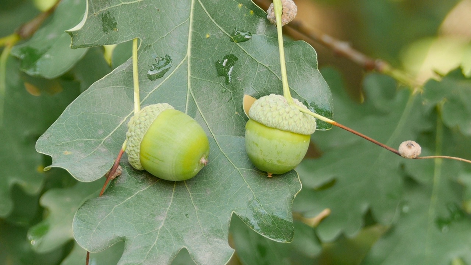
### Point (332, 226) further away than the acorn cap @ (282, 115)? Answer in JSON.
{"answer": true}

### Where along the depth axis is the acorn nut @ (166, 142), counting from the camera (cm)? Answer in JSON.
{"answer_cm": 15.8}

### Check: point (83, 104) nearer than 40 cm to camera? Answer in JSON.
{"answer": true}

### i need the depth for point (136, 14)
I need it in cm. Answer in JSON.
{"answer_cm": 18.5}

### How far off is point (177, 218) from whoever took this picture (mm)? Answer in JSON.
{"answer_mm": 165}

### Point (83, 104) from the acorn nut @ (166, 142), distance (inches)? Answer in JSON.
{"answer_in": 1.2}

